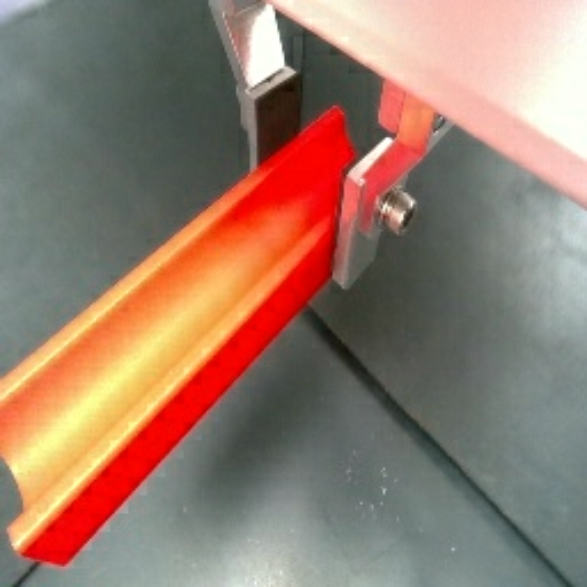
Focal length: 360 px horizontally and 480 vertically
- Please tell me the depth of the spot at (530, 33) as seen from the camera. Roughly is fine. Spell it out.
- Six centimetres.
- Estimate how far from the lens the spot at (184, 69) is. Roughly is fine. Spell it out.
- Twenty-five centimetres.
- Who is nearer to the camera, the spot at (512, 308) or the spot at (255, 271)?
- The spot at (255, 271).
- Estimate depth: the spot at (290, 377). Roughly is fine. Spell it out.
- Twenty-eight centimetres.
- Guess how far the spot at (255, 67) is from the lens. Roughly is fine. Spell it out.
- Fourteen centimetres.
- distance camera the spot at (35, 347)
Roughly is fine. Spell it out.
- Twenty-one centimetres.
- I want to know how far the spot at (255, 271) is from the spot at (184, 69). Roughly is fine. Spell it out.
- Seventeen centimetres.
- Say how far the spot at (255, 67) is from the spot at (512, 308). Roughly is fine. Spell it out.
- Nineteen centimetres.
